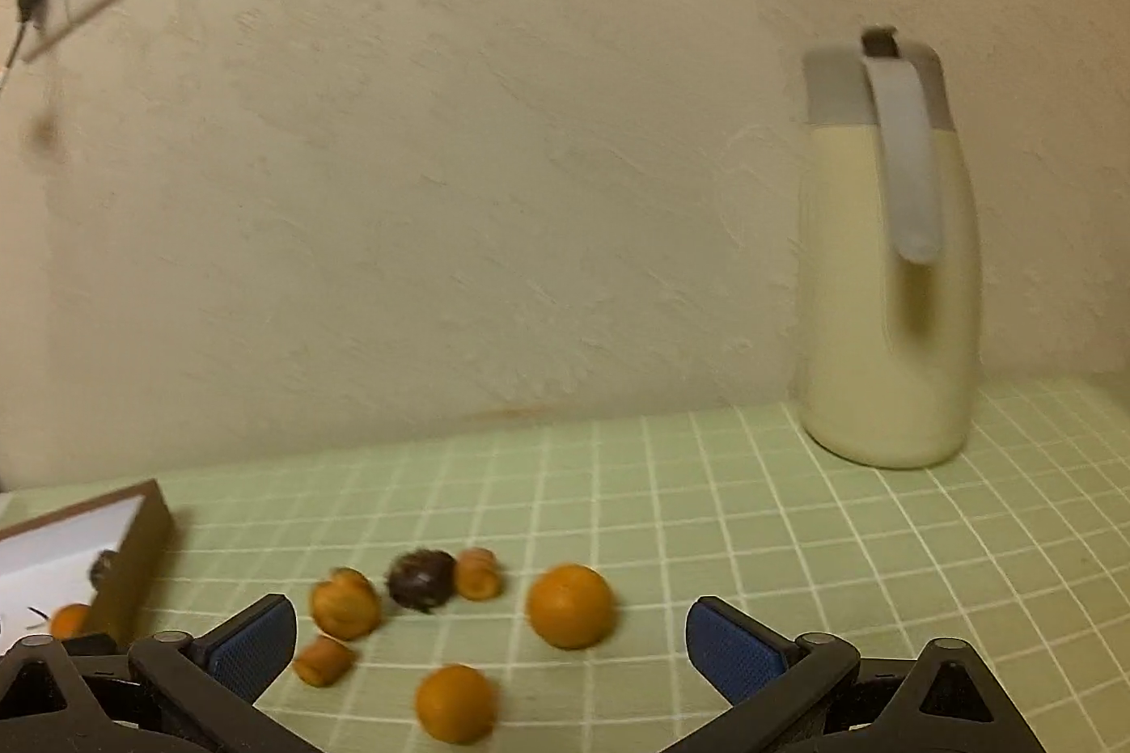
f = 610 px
Q1. If you stood facing the lens, would the small orange near (571, 598) be on your right compared to the cream thermos jug?
A1. yes

Q2. Which way, left or right in the camera's view, would the dark round fruit near (422, 577) move if kicked on the side turned away from the cream thermos jug?
A2. right

